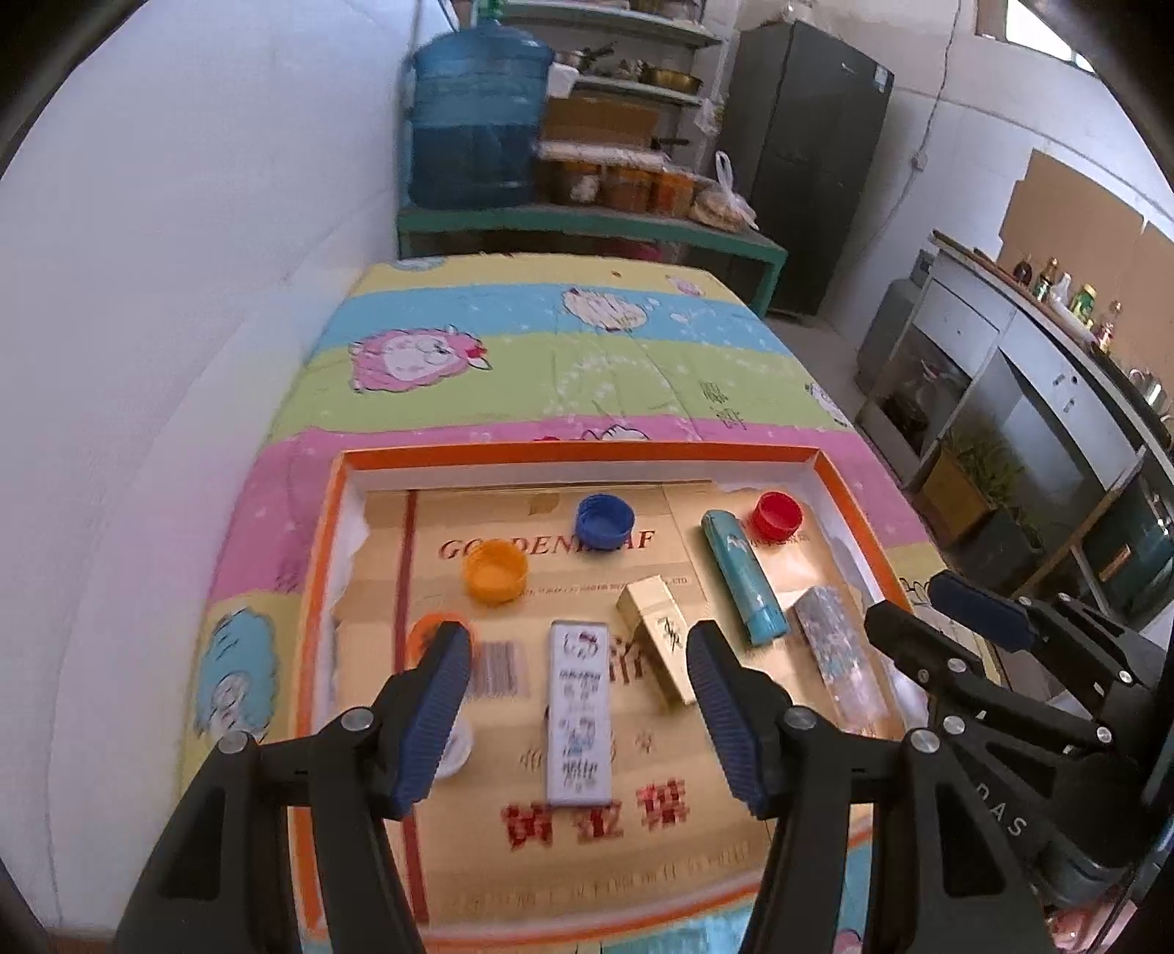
Give me the width of the blue bottle cap @ (605,521), please. Use millimetres. No need to be exact.
=> 32mm
How far is the blue bottle cap @ (605,521) from where the picture was taken, in millimetres? No need to be exact.
=> 242mm
Between the orange-rimmed box @ (679,849) and the teal lighter @ (748,584), which is at greater depth?
=> The teal lighter
